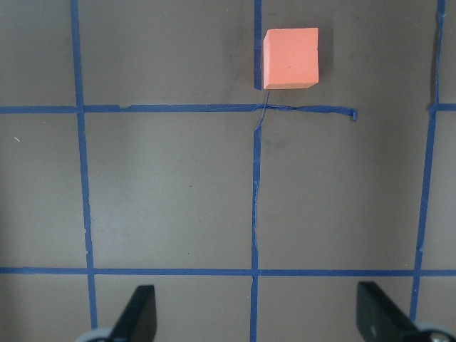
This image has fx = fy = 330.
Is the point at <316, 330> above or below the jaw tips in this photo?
In the photo, the point at <316, 330> is below the jaw tips.
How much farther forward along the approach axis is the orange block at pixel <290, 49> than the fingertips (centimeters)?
About 24.2 centimeters.
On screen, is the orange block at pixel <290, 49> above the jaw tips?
Yes.
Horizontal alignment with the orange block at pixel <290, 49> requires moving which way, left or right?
Confirmed: right.
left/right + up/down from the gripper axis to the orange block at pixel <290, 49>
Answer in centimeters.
Shift 5.6 centimeters right and 17.5 centimeters up.
